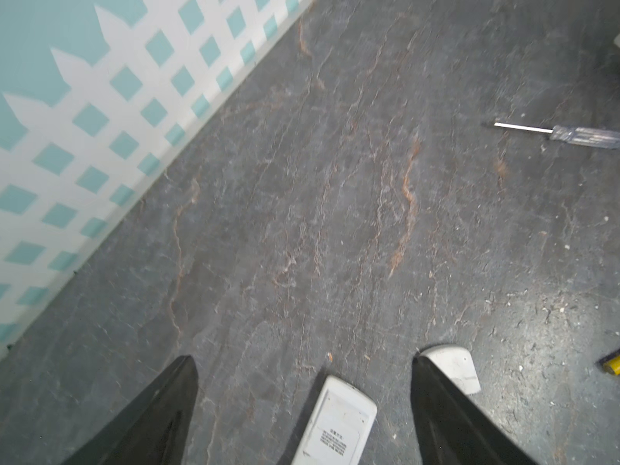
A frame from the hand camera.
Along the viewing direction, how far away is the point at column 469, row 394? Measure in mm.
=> approx. 270mm
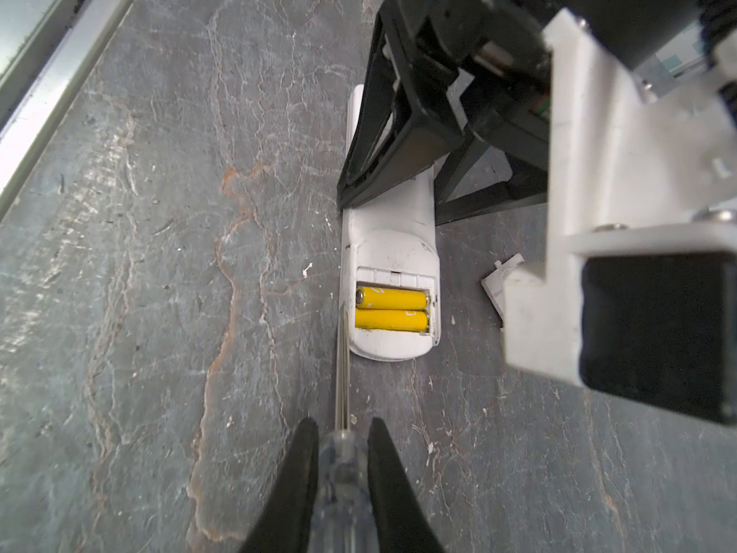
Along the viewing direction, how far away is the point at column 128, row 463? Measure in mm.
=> approx. 112mm
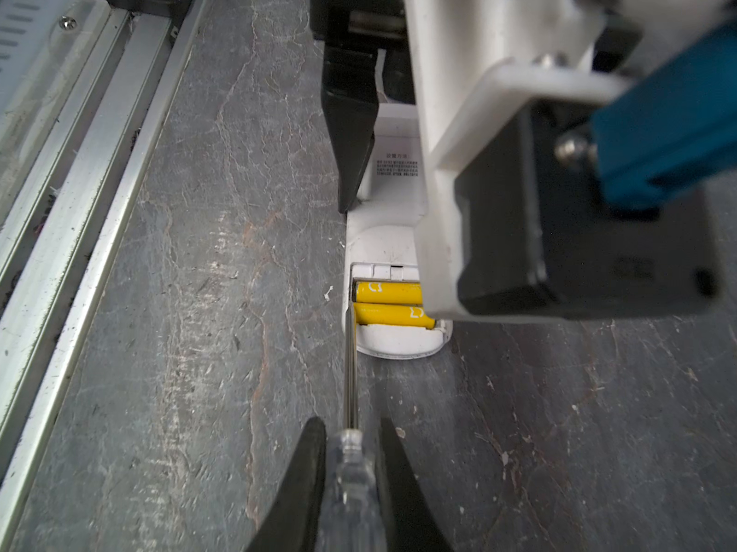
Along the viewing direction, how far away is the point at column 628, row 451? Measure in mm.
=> approx. 174mm
